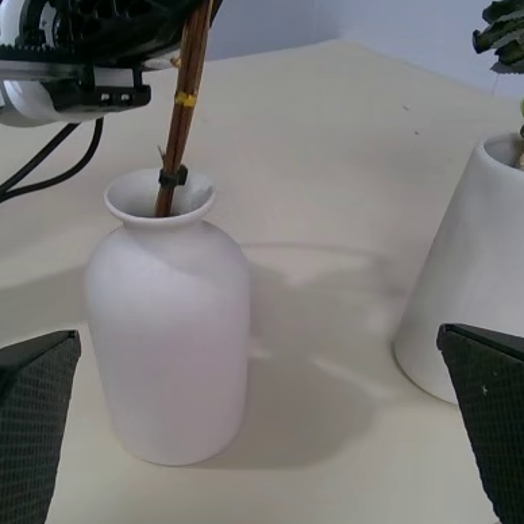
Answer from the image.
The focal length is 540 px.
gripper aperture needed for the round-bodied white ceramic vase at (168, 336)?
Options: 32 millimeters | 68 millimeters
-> 68 millimeters
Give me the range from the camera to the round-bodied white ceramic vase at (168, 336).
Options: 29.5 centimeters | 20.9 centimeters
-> 20.9 centimeters
